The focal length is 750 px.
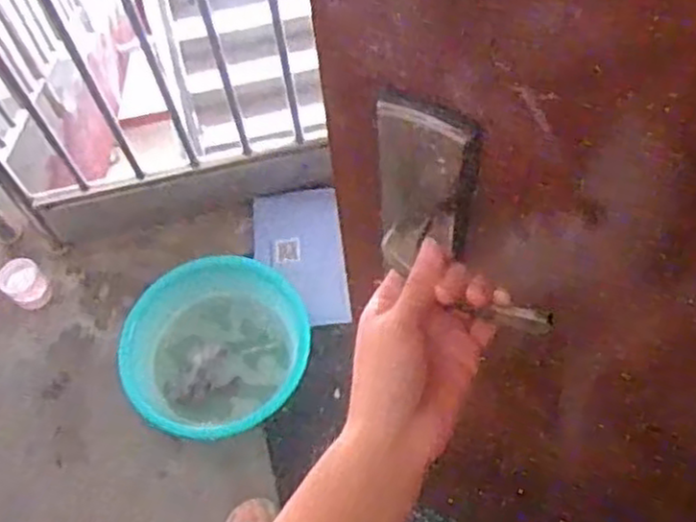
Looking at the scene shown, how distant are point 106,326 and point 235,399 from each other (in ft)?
1.131

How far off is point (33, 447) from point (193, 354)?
0.390 metres

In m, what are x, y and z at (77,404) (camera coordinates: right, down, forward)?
(-0.572, 0.303, 1.599)

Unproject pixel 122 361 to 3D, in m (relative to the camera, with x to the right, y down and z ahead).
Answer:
(-0.463, 0.206, 1.549)

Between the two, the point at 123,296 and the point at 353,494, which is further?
the point at 123,296

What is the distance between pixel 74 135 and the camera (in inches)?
94.24

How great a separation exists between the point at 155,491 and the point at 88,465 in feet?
0.483

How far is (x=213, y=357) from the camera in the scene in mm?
1567

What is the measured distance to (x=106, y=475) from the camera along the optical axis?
158.0 cm

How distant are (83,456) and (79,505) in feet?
0.320

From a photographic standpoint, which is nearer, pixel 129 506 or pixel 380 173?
pixel 380 173

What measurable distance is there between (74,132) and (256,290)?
3.521ft

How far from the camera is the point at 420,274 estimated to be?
444 millimetres

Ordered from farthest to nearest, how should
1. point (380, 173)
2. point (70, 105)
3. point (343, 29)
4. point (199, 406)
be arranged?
point (70, 105), point (199, 406), point (380, 173), point (343, 29)

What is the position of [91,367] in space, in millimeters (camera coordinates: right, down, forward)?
(-548, 227, 1616)

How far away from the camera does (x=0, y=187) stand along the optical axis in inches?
71.53

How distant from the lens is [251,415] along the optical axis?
1570 mm

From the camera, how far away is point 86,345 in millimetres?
1658

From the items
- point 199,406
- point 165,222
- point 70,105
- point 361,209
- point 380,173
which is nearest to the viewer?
point 380,173

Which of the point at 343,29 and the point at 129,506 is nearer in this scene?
the point at 343,29

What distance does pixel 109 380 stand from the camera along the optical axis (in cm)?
160.4

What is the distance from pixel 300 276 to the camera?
1.655m

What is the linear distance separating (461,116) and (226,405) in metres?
1.247
